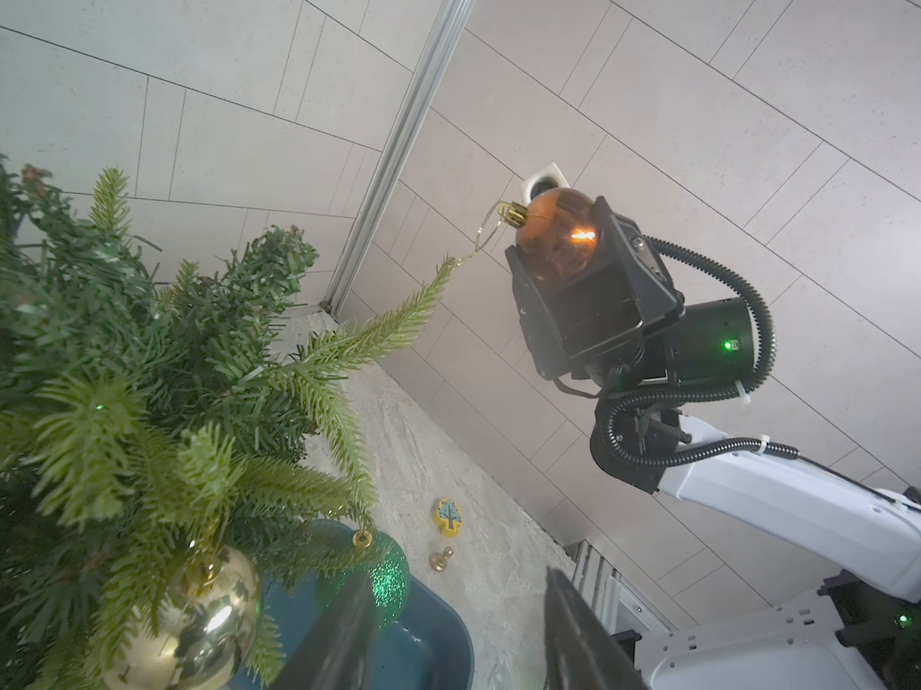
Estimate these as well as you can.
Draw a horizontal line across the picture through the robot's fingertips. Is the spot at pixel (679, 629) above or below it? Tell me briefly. The spot at pixel (679, 629) appears below the robot's fingertips in the picture.
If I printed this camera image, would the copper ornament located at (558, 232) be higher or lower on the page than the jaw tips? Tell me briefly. The copper ornament located at (558, 232) is higher in the camera image.
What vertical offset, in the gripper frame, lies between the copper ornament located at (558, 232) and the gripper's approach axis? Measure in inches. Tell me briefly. I'd say 2.0 in up.
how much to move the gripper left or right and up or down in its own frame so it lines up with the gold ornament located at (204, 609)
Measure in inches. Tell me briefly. Shift 3.8 in left and 2.2 in down.
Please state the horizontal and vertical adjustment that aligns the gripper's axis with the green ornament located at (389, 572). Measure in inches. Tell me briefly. It's 1.6 in left and 4.5 in down.
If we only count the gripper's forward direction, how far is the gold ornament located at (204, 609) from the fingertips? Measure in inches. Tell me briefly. 1.1 in.
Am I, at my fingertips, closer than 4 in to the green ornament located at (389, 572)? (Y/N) N
